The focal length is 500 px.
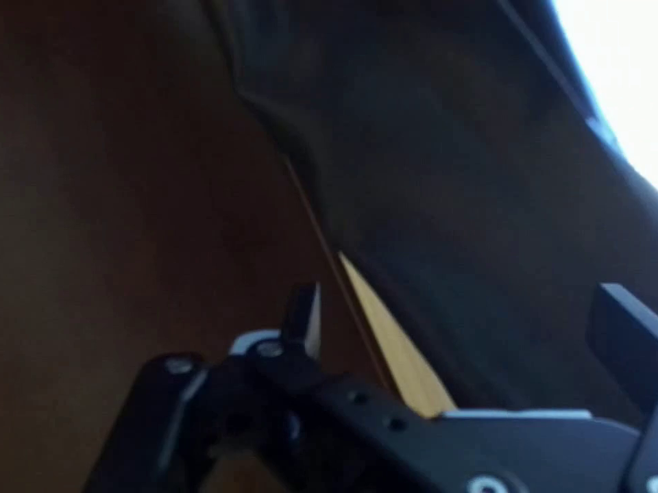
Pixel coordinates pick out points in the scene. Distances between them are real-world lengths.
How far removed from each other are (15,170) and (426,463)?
47.1cm

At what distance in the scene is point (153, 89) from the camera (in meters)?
0.498

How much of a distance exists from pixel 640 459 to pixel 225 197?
45.7cm

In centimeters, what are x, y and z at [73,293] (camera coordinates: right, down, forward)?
(-21.3, 3.9, 43.3)

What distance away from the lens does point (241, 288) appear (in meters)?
0.480

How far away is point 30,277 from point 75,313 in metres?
0.045

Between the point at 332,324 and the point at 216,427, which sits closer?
the point at 216,427

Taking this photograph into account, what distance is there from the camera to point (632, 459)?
73 millimetres

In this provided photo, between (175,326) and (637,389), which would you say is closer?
(637,389)

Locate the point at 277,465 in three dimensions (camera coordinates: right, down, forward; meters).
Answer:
(-0.011, 0.048, 0.111)

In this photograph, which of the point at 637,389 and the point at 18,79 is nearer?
the point at 637,389

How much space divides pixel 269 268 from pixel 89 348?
168 millimetres

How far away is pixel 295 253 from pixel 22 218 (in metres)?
0.236

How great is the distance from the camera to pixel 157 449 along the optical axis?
0.282 feet

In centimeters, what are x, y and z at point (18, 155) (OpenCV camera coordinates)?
(-26.3, -7.8, 44.3)

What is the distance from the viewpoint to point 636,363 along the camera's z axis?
12.8cm

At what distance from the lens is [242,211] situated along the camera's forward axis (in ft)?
1.639

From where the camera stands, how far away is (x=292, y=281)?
50.0 centimetres

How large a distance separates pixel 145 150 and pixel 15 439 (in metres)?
0.261

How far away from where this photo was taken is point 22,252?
0.428 m

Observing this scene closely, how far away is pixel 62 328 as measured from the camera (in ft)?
1.395
